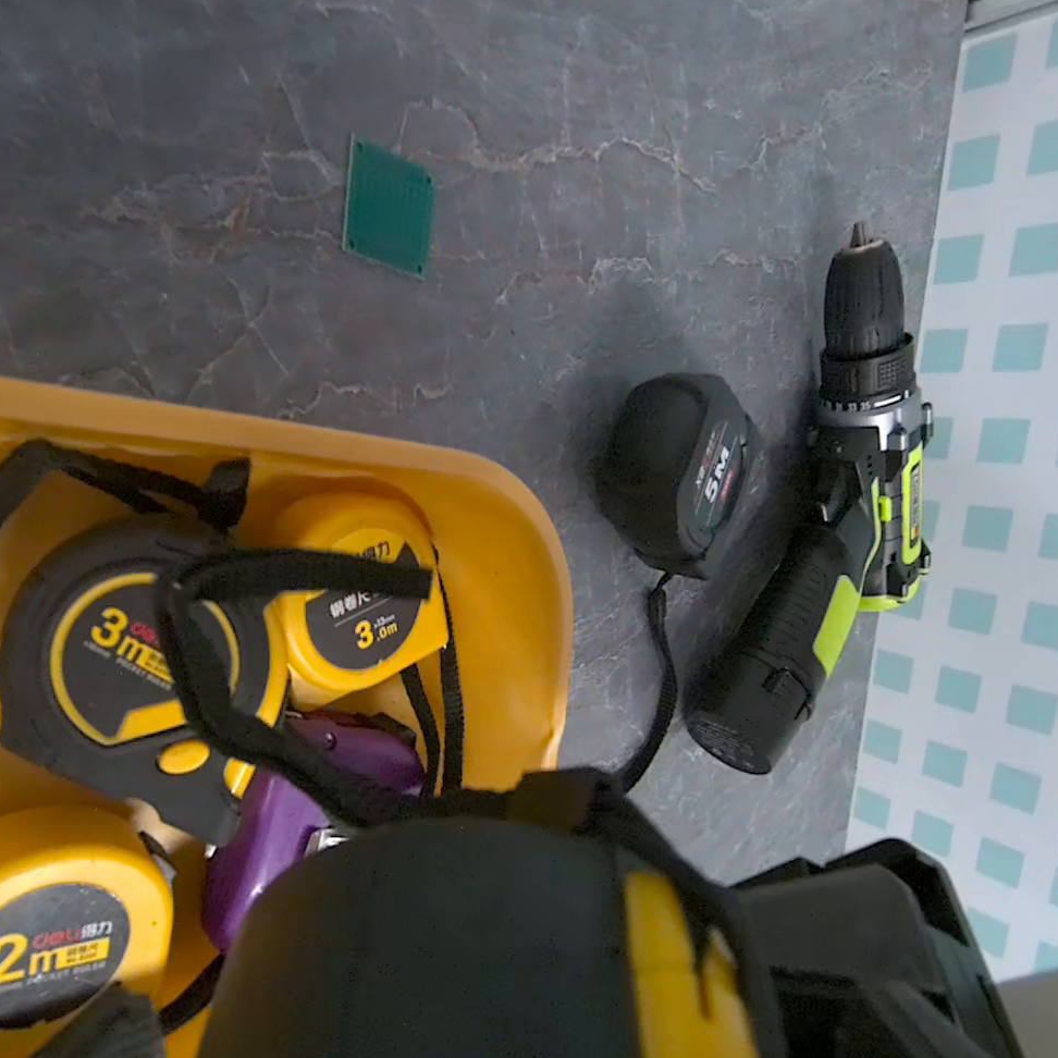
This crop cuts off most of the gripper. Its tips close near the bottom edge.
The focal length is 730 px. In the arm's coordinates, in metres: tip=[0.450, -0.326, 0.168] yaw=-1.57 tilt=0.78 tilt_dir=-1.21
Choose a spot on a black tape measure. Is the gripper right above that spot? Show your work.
Black tape measure: pixel (84, 708)
Going straight down, the gripper lands at: (156, 759)
Gap right in the picture ≈ -0.015 m
Gap up in the picture ≈ 0.015 m
Picture right, in the arm's axes = (cos(yaw), sin(yaw)) = (cos(-1.57), sin(-1.57)) = (0.001, -1.000)
Picture up, in the arm's axes = (-sin(yaw), cos(yaw)) = (1.000, 0.001)
Move = gap right × picture right + gap up × picture up = -0.015 × (0.001, -1.000) + 0.015 × (1.000, 0.001) = (0.015, 0.015) m
Target = tip + move = (0.450, -0.326) + (0.015, 0.015) = (0.465, -0.311) m
Distance to move = √(0.015² + 0.015²) = 0.021 m
Lined up (within 0.02 m)? 0.021 ≥ 0.02, so no
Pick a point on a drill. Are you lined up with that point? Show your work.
Drill: pixel (853, 563)
Going straight down, the gripper lands at: (156, 759)
Gap right in the picture ≈ 0.345 m
Gap up in the picture ≈ 0.017 m
Picture right, in the arm's axes = (cos(yaw), sin(yaw)) = (cos(-1.57), sin(-1.57)) = (0.001, -1.000)
Picture up, in the arm's axes = (-sin(yaw), cos(yaw)) = (1.000, 0.001)
Move = gap right × picture right + gap up × picture up = 0.345 × (0.001, -1.000) + 0.017 × (1.000, 0.001) = (0.017, -0.345) m
Target = tip + move = (0.450, -0.326) + (0.017, -0.345) = (0.467, -0.671) m
Distance to move = √(0.017² + (-0.345)²) = 0.345 m
Lined up (within 0.02 m)? 0.345 ≥ 0.02, so no
